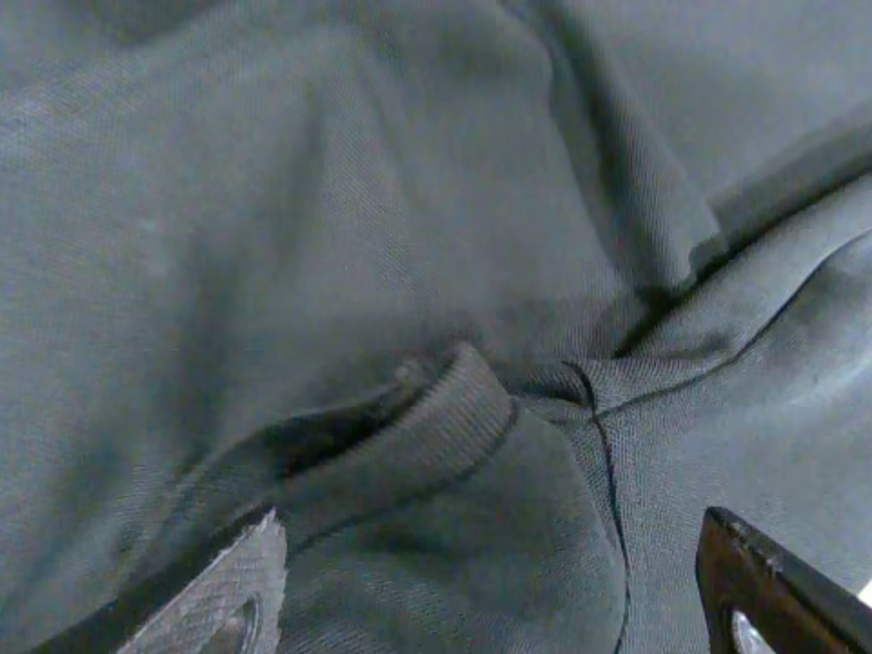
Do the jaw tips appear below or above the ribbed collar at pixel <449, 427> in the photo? below
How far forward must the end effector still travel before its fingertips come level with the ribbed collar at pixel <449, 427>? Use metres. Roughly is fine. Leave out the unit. 0.04
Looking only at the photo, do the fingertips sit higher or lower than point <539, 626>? higher
